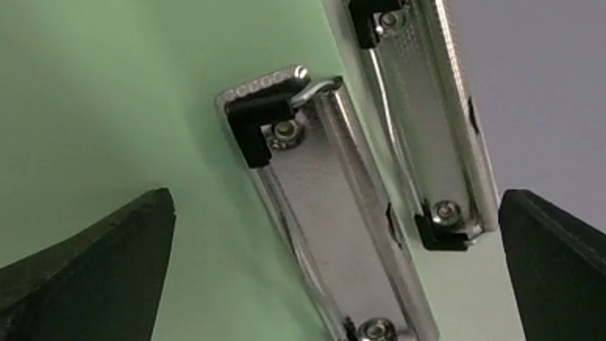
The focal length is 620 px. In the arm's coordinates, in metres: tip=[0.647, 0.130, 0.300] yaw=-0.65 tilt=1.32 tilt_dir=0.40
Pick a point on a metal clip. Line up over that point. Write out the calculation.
Metal clip: at (328, 221)
Spot straight below the gripper: (335, 204)
Offset right in the image: about 0.001 m
Offset up in the image: about -0.004 m
Image right, in the arm's axes = (cos(yaw), sin(yaw)) = (cos(-0.65), sin(-0.65)) = (0.796, -0.605)
Image up, in the arm's axes = (-sin(yaw), cos(yaw)) = (0.605, 0.796)
Move = offset right * image right + offset up * image up = 0.001 * (0.796, -0.605) + (-0.004) * (0.605, 0.796) = (-0.002, -0.004) m
New position = tip + move = (0.647, 0.130) + (-0.002, -0.004) = (0.645, 0.126) m
Distance to move = sqrt((-0.002)^2 + (-0.004)^2) = 0.004 m
Lined up already (within 0.02 m)? 0.004 < 0.02, so yes
